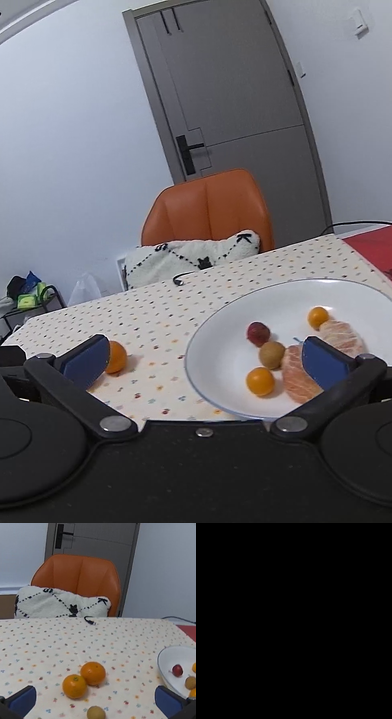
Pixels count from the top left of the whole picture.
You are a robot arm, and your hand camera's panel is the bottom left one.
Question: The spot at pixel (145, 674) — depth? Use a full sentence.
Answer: The spot at pixel (145, 674) sits 13.9 inches from the camera.

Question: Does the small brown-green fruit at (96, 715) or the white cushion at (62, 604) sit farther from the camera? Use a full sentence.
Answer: In this photo, of the small brown-green fruit at (96, 715) and the white cushion at (62, 604), the more distant one is the white cushion.

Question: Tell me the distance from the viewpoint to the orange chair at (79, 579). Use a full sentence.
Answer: The picture puts the orange chair at (79, 579) at a depth of 39.2 inches.

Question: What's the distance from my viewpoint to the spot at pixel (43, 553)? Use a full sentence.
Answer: The range from the camera to the spot at pixel (43, 553) is 61.0 inches.

